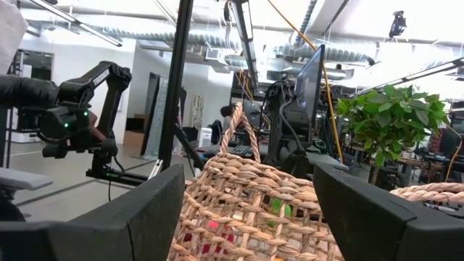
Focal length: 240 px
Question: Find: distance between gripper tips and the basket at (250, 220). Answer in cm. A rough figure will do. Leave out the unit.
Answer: 12

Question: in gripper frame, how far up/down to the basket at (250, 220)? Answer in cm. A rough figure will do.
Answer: down 9

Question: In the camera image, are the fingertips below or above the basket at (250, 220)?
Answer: above

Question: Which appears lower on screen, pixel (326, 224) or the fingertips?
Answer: pixel (326, 224)

